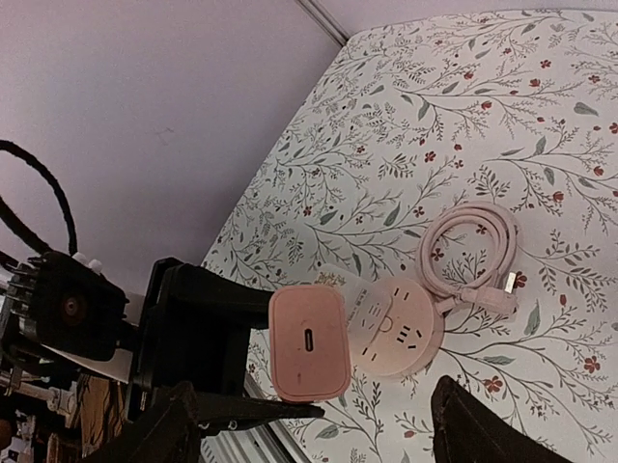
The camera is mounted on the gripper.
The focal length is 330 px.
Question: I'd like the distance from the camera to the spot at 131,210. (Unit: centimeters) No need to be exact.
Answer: 62 cm, roughly.

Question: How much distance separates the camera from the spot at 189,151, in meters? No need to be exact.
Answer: That's 0.65 m.

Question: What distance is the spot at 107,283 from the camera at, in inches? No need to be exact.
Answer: 5 in, roughly.

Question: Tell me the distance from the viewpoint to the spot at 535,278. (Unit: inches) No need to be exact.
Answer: Somewhere near 10 in.

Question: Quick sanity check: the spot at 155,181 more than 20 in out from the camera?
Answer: Yes

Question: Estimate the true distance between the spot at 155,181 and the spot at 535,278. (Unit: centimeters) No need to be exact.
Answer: Approximately 66 cm.

